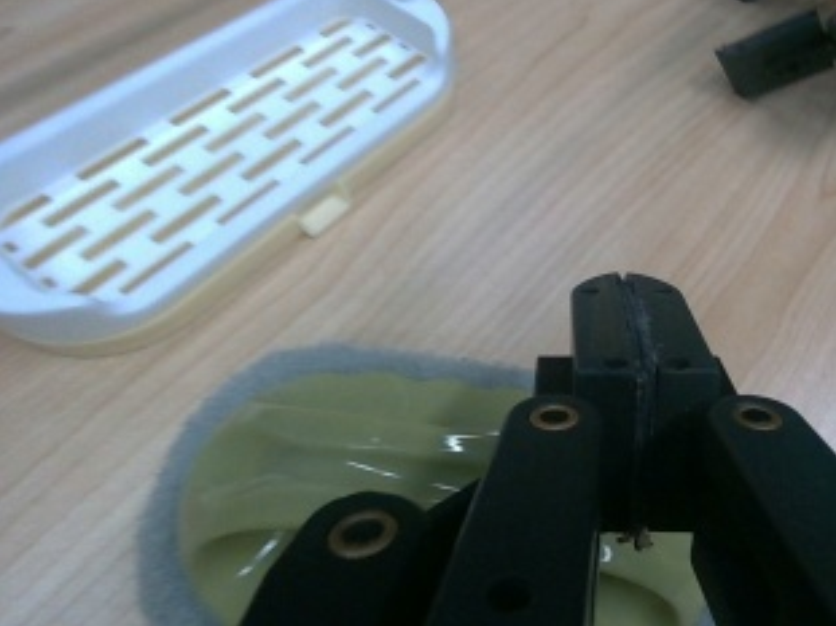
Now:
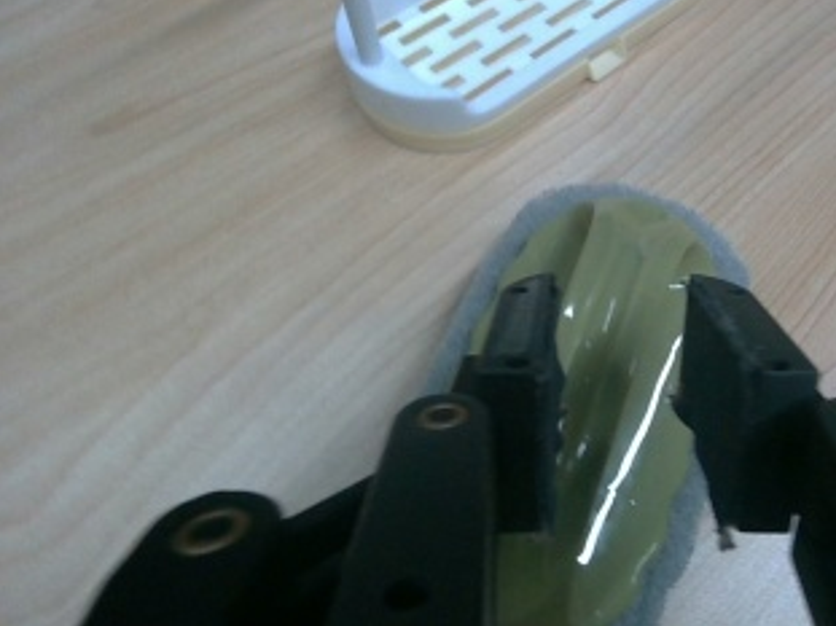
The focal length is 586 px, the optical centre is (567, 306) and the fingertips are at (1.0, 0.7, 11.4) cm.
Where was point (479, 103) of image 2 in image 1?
[140, 295]
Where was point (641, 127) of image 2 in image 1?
[368, 286]
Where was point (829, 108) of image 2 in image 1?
[594, 233]
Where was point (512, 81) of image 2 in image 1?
[188, 260]
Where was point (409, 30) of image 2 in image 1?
[60, 207]
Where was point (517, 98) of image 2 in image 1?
[195, 279]
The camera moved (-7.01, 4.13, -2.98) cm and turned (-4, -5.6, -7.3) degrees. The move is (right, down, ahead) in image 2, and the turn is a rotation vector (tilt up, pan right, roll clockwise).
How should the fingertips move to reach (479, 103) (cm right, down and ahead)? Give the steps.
In image 1: (140, 295)
Lens distortion: small
Corrected for the turn = (140, 295) rotated by (4, 5.6, 7.3) degrees = (227, 208)
Disparity in x = 227 - 479 = -252 px
Pixels from centre = 227 - 567 = -340 px
Depth = (focal length * move right - pixels from centre * move ahead) / disparity = (586 * (-7.01) - (-340) * (-2.98)) / (-252) = (-4107.86 - 1013.2) / (-252) = -5121.06 / (-252) = 20.3 cm
Right of the camera = (x - centre x) * depth / focal length = (479 - 567) * 20.3 / 586 = -3.0 cm
Down from the camera = (y - centre y) * depth / focal length = (103 - 306) * 20.3 / 586 = -7.0 cm
From the fingertips = (right, down, depth) - fingertips = (-3.0, -7.0, 20.3) - (1.0, 0.7, 11.4) = (-4.0, -7.7, 8.9) cm
Is that point where the fingertips would close? no
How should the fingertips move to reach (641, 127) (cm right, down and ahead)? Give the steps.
In image 1: (368, 286)
Lens distortion: small
Corrected for the turn = (368, 286) rotated by (4, 5.6, 7.3) degrees = (435, 225)
Disparity in x = 435 - 641 = -206 px
Pixels from centre = 435 - 567 = -132 px
Depth = (focal length * move right - pixels from centre * move ahead) / disparity = (586 * (-7.01) - (-132) * (-2.98)) / (-206) = (-4107.86 - 393.36) / (-206) = -4501.22 / (-206) = 21.9 cm
Right of the camera = (x - centre x) * depth / focal length = (641 - 567) * 21.9 / 586 = 2.8 cm
Down from the camera = (y - centre y) * depth / focal length = (127 - 306) * 21.9 / 586 = -6.7 cm
From the fingertips = (right, down, depth) - fingertips = (2.8, -6.7, 21.9) - (1.0, 0.7, 11.4) = (1.8, -7.4, 10.5) cm
Is that point where the fingertips would close? no
